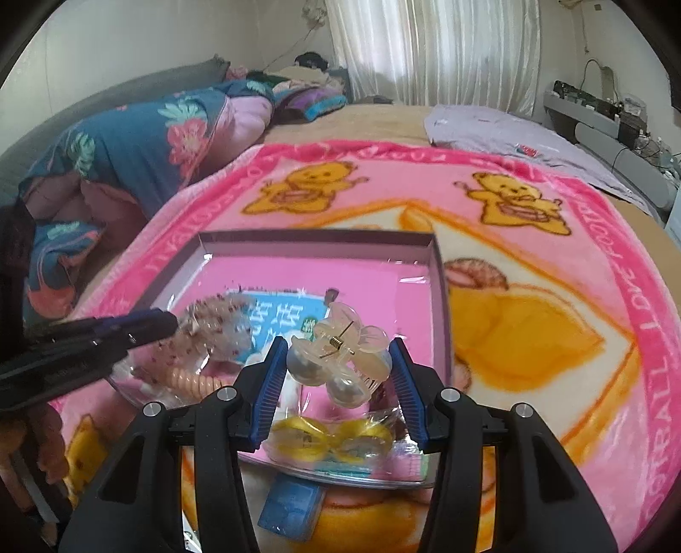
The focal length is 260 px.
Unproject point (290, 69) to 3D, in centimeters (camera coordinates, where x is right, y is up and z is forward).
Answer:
(-41.0, 183.5, 171.5)

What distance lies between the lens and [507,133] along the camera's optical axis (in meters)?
0.675

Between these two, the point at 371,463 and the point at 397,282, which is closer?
the point at 371,463

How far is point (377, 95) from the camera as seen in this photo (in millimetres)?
2041

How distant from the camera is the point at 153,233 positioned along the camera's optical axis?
41.3 cm

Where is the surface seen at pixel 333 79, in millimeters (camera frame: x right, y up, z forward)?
(-34, 1733, 1780)

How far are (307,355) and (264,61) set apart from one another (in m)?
2.845

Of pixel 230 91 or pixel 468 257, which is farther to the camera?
pixel 230 91

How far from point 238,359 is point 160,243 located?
336mm

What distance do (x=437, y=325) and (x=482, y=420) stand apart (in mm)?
141

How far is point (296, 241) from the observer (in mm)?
295

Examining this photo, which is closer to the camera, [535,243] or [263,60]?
[535,243]

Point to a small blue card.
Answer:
(290, 506)

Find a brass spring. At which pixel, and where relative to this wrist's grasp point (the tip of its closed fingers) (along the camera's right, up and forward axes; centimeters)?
[336, 343], offset (-0.2, 1.0, -2.2)

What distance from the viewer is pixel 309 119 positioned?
3.342 feet

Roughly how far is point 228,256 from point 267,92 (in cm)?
98.8

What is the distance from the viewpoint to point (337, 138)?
74.2cm

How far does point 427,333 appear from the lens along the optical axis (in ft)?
0.687

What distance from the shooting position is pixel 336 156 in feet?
1.793

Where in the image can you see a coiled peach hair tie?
[194, 381]
